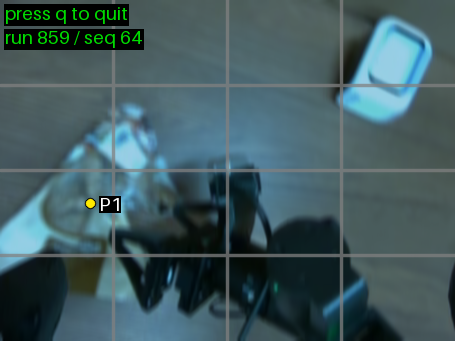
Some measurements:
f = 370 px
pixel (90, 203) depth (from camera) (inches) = 15.0
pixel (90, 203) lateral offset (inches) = left by 6.7
